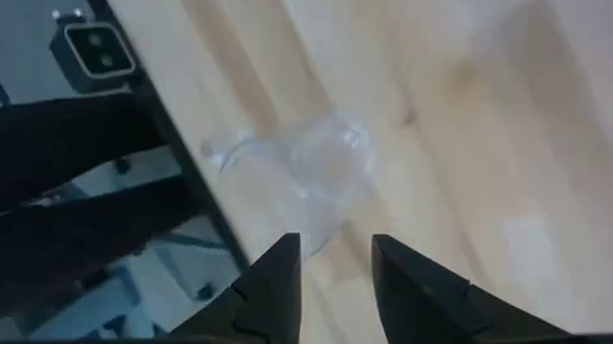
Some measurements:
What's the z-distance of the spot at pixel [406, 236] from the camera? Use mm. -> Roughly 285 mm.
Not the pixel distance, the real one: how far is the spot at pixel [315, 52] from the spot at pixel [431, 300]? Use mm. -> Somewhere around 227 mm.
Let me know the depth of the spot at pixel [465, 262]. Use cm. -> Somewhere near 27.3 cm.
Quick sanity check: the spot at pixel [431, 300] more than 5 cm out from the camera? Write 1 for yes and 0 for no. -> 1
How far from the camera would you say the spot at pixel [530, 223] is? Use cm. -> 24.7 cm.
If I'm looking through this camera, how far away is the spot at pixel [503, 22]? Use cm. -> I'd estimate 22.1 cm.
